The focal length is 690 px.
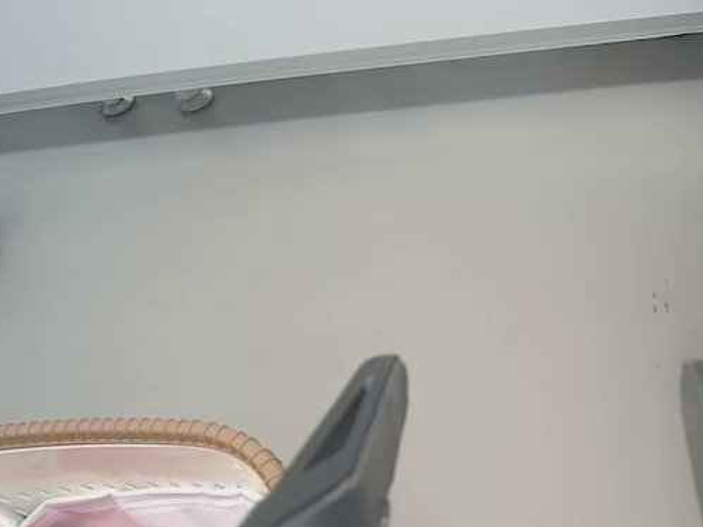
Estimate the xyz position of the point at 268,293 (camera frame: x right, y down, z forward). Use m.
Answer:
(-0.063, 0.026, 0.586)

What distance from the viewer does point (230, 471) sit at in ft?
1.137

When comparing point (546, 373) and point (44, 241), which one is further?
point (44, 241)

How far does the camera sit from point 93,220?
0.706 m

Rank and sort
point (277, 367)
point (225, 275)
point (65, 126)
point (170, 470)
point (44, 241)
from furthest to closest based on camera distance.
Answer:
point (65, 126) → point (44, 241) → point (225, 275) → point (277, 367) → point (170, 470)

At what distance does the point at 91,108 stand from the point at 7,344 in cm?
30.6

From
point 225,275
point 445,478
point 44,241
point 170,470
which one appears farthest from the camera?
point 44,241

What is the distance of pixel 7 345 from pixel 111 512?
288 millimetres

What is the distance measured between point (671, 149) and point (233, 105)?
446mm

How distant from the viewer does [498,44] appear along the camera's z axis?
604mm

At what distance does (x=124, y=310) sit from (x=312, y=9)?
0.294m

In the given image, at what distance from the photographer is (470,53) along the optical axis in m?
0.617

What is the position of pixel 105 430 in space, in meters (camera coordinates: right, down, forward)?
(-0.114, 0.081, 0.356)

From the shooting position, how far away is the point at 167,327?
0.593 metres

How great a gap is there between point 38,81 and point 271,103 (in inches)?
8.03

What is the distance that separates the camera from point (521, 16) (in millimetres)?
583

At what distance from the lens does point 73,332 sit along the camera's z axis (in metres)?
0.619

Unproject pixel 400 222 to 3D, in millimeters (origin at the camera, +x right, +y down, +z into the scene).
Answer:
(43, -35, 594)

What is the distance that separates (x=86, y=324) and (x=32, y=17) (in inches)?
10.38

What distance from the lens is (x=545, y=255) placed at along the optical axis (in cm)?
52.8

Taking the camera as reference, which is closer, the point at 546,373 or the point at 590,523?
the point at 590,523

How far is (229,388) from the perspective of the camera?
53.6cm

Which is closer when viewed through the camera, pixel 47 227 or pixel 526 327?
pixel 526 327
